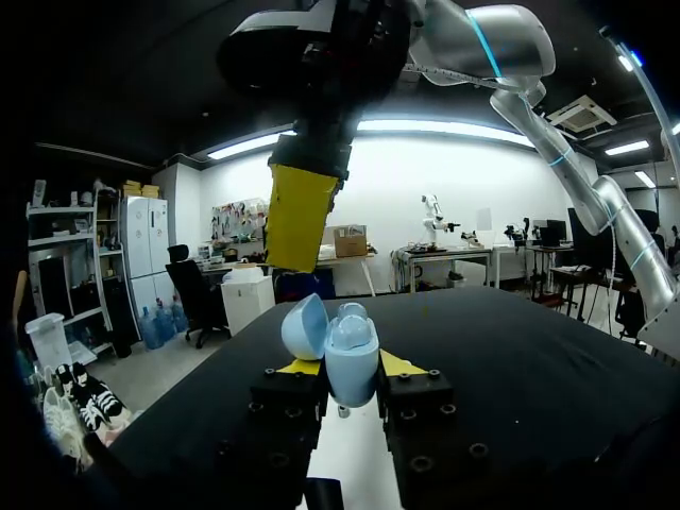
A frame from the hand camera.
### Checking: how far is the case at column 351, row 356 from my camera right now? Use a full sentence. (Use 'None' if it's out of view.)
The case at column 351, row 356 has a depth from the camera of 0.08 m.

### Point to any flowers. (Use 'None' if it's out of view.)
None

